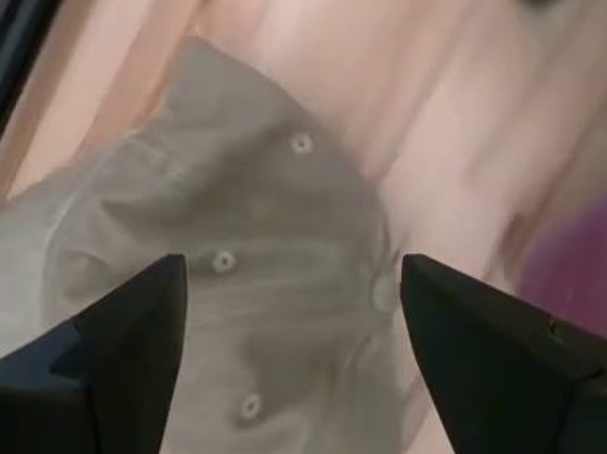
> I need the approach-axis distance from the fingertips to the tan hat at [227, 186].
about 4.1 inches
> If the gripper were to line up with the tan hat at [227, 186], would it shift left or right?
left
